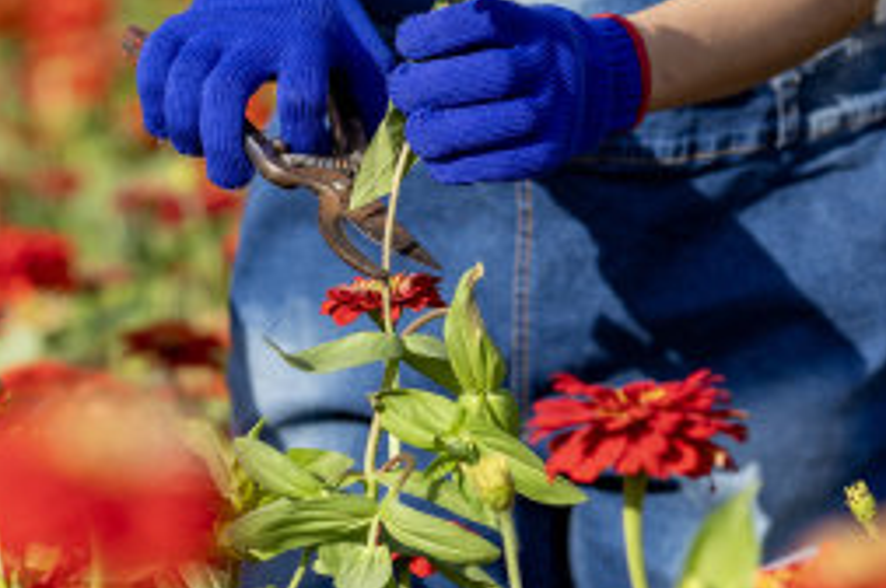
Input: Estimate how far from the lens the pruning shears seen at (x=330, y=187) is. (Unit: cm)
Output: 184.5 centimeters
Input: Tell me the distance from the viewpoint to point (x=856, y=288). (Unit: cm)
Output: 206.5 centimeters
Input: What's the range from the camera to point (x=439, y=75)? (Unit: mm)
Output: 1783 millimeters
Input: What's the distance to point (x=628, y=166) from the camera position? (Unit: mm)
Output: 2053 millimeters
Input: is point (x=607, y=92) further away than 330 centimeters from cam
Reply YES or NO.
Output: NO
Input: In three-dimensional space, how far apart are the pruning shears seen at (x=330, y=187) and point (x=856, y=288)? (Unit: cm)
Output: 40.0 centimeters
